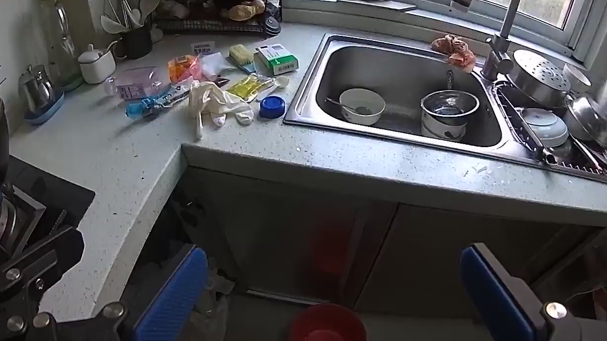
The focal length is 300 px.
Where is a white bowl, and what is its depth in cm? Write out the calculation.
Pixel: (358, 97)
Opposite edges: (339, 99), (382, 113)
Apparent size = √((382 − 339)² + (113 − 99)²) = 45 px
Real size ≈ 12.2 cm
Depth = focal length × real size / apparent size = 300 × 12.2 / 45 = 81.3 cm
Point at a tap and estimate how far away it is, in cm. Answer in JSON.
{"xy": [498, 62], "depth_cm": 60.9}
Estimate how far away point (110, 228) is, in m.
0.323
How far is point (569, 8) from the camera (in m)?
0.727
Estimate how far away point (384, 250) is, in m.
0.607
